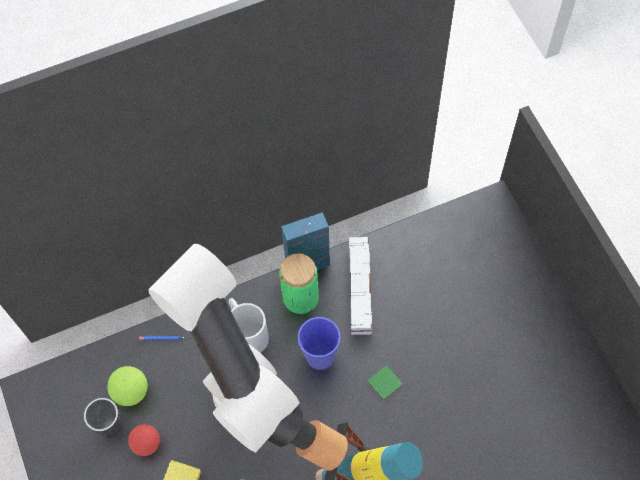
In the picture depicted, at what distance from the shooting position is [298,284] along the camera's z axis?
200.8 cm

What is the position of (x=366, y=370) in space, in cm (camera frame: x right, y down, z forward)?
(9.5, 26.7, 208.8)

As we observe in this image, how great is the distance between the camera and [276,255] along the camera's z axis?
2.873 m

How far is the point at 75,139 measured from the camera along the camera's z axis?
6.781 feet

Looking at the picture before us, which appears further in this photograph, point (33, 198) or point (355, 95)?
point (355, 95)

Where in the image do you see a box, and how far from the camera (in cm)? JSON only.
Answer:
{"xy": [360, 286], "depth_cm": 212.5}

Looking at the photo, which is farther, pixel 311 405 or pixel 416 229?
pixel 416 229

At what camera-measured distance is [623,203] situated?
2917 mm

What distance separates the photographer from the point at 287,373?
6.854ft

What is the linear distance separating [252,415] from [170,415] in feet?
1.580

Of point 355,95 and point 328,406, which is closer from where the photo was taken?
point 328,406

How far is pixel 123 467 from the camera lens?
2014 mm

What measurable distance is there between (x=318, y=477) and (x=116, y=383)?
17.95 inches

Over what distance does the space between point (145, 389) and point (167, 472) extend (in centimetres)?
17.1

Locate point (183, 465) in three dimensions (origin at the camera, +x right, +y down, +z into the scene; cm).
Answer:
(-26.6, 43.9, 198.6)

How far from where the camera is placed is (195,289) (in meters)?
1.611

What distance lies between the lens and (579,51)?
3145 millimetres

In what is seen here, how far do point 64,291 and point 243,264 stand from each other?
51.3 centimetres
